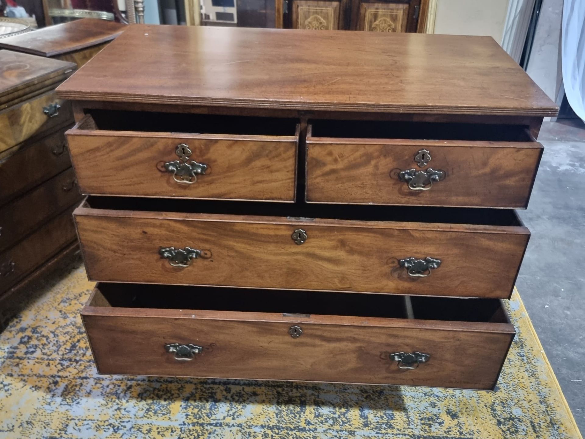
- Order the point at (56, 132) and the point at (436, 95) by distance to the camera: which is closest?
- The point at (436, 95).
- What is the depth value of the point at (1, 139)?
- 1.98 m.
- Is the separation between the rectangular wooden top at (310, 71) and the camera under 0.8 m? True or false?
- False.
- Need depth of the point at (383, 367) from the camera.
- 1.79 m.
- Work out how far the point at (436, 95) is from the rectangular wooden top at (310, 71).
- 0.30 m.
